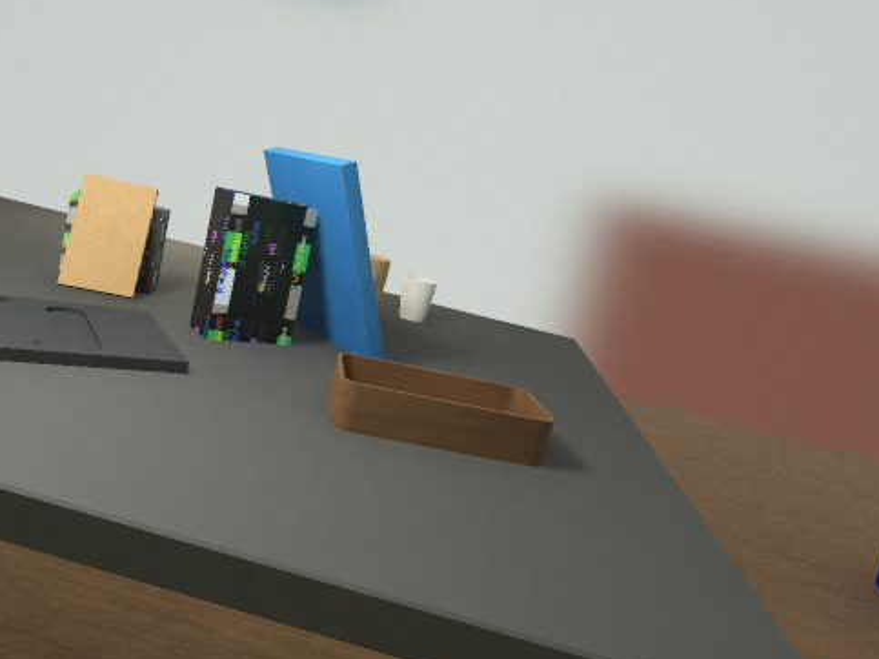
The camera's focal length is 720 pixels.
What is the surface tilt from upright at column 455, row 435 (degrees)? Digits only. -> 0
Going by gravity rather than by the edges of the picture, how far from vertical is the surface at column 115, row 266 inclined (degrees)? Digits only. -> 22
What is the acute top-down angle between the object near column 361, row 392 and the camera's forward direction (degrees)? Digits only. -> 78
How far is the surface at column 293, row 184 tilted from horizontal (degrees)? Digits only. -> 66
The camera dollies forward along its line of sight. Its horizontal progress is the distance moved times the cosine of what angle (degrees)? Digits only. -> 9
